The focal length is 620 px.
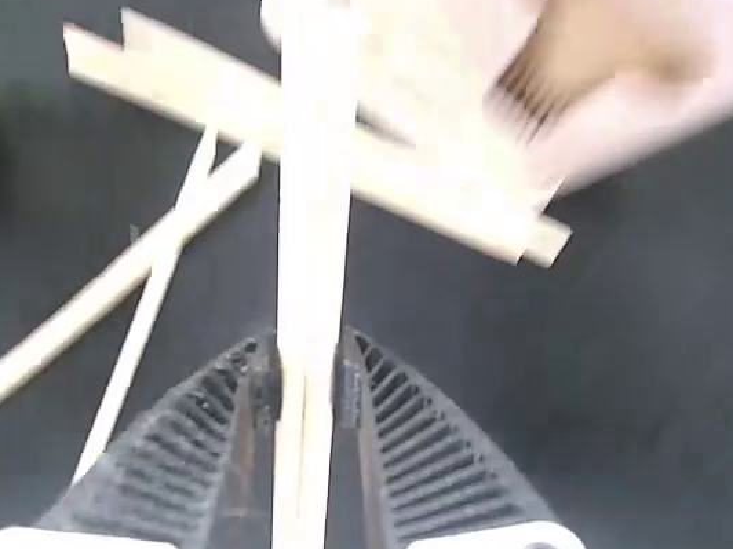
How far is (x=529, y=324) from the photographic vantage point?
0.271 meters

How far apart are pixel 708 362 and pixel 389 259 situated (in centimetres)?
14.8

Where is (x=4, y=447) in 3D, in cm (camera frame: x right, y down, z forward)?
(-13.6, 6.5, 23.2)

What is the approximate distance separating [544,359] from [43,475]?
20.5 cm

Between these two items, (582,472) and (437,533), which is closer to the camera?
(437,533)

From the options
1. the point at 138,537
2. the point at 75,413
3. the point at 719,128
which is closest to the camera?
the point at 138,537

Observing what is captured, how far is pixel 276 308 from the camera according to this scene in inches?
9.82

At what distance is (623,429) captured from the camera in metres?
0.271

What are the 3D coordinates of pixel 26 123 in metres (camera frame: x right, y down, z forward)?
(-0.136, -0.061, 0.246)

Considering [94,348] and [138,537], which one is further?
[94,348]

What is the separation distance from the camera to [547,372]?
269mm

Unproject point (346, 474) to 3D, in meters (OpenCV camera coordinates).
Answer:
(-0.008, 0.080, 0.250)

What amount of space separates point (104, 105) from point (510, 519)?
0.232 metres

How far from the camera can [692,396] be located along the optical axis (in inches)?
10.93

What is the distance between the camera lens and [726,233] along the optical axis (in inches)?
11.40

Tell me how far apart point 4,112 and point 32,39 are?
0.107 feet

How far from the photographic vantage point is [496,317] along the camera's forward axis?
26.9 centimetres

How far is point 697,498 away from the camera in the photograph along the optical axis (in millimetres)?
272

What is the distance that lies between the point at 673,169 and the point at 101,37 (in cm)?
25.6

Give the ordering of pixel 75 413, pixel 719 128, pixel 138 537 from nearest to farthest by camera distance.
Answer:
pixel 138 537
pixel 75 413
pixel 719 128

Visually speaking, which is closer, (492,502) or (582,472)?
(492,502)

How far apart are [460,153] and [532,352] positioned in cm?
9.1

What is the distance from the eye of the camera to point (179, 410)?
0.340 ft
